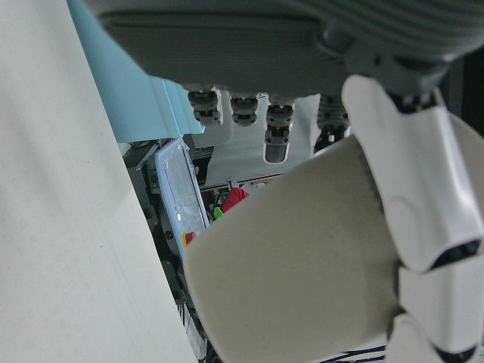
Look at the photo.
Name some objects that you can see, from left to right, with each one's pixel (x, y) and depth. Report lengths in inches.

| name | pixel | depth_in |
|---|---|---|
| light blue box | [138, 106] | 19.4 |
| clear plastic container | [180, 192] | 27.8 |

